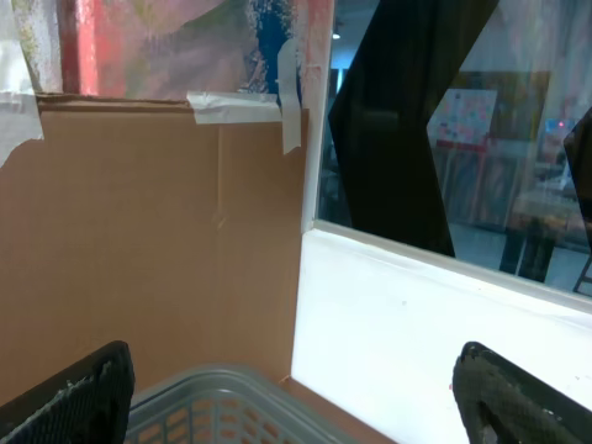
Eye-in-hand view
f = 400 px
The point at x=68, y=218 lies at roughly 47.1 cm from the camera.
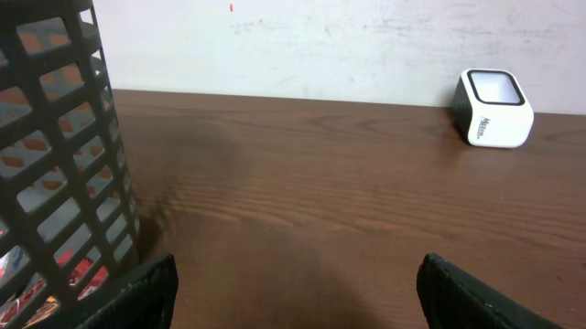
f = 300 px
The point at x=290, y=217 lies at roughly 33.6 cm from the camera.
